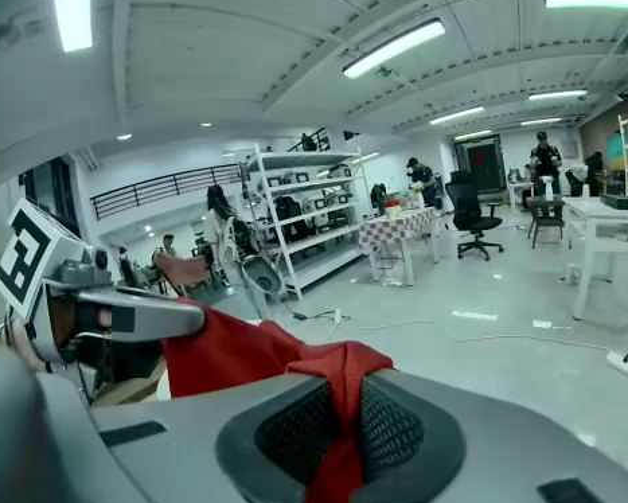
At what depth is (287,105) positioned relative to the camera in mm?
2990

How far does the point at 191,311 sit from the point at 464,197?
3.04 metres

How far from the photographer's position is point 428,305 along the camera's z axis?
153.6 centimetres

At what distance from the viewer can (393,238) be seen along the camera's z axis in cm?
196.6

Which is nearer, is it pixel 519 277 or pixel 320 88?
pixel 519 277

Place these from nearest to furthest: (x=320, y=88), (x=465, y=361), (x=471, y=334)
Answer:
(x=465, y=361)
(x=471, y=334)
(x=320, y=88)

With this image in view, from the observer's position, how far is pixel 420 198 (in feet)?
7.13

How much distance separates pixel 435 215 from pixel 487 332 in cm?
158.8

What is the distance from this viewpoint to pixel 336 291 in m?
2.44

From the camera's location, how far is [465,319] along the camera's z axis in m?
1.20

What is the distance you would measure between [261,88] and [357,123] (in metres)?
2.37

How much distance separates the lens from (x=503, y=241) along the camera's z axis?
225.3cm

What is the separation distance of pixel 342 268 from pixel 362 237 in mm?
1046

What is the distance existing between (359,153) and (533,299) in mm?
3156

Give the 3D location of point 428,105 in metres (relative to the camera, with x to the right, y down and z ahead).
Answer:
(2.308, -3.235, 3.462)

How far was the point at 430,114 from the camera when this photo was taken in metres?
3.92

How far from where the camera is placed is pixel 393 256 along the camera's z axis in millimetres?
3029

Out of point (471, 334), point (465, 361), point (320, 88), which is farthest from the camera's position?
point (320, 88)

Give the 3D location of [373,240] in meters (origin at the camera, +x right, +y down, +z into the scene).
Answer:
(0.655, -0.134, 2.193)

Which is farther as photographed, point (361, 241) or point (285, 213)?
point (285, 213)

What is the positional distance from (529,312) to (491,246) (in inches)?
66.60

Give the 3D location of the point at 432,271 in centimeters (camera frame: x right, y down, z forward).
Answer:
(141.0, 22.0, 215.3)

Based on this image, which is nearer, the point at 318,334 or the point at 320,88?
the point at 318,334
